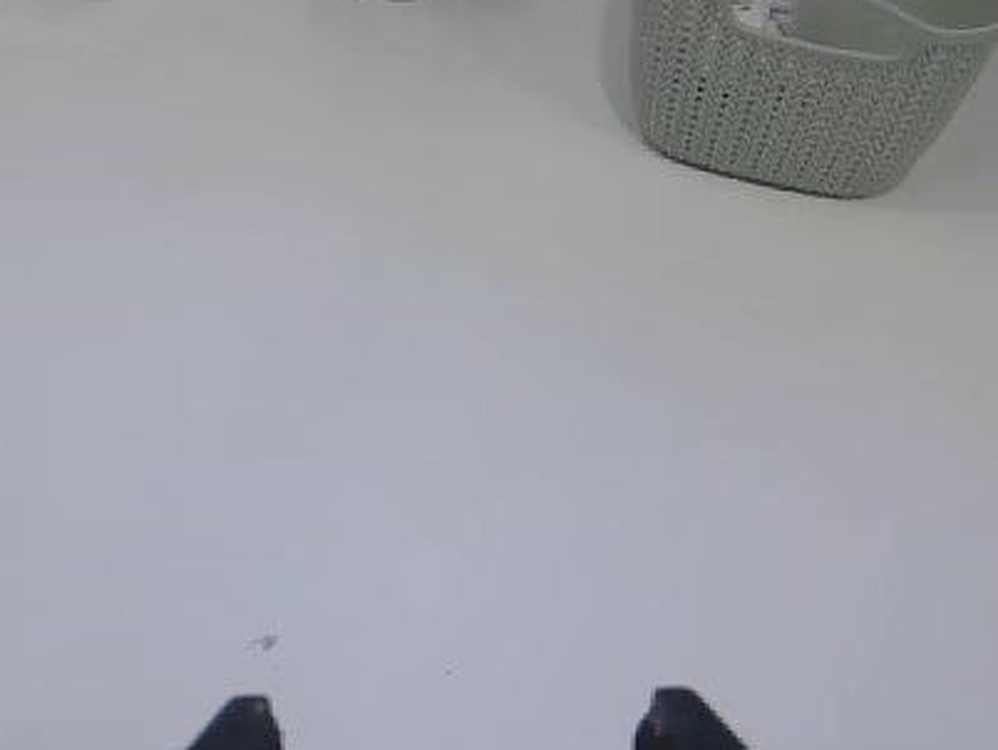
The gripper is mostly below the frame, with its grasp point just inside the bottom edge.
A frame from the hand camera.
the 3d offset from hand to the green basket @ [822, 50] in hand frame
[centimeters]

15.1 cm to the right; 2.5 cm up; 39.9 cm forward

